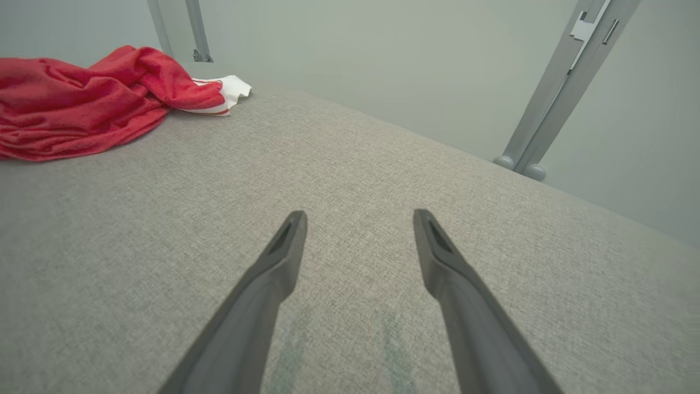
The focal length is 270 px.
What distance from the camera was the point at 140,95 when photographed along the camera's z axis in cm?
24.4

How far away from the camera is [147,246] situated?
158 mm

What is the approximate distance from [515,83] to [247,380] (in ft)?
1.756

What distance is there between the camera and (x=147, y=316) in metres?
0.129

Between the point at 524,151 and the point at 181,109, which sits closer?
the point at 181,109

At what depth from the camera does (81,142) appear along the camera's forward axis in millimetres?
211

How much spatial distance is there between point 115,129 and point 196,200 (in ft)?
0.395

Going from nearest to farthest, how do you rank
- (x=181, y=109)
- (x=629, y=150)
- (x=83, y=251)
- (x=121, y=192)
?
(x=83, y=251) < (x=121, y=192) < (x=181, y=109) < (x=629, y=150)

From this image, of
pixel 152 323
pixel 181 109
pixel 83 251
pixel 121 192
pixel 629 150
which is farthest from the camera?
pixel 629 150

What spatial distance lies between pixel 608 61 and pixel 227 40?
2.701 ft

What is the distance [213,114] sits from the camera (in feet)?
0.893

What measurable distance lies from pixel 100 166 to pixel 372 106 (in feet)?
1.651

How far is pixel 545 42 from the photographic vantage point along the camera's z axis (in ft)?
1.293

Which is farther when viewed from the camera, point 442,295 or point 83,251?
point 83,251

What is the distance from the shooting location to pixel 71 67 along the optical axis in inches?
8.35

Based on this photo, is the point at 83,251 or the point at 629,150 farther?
the point at 629,150

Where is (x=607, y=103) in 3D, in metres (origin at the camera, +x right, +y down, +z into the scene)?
(0.385, -0.136, 0.389)

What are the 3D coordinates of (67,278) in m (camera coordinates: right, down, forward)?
(-0.155, 0.046, 0.141)

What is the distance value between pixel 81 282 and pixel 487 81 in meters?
0.557

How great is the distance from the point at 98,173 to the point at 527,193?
345 millimetres

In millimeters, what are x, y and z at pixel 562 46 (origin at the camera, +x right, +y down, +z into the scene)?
(314, -219, 387)

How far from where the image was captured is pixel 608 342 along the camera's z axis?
13.6 cm

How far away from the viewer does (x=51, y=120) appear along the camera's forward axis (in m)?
0.198
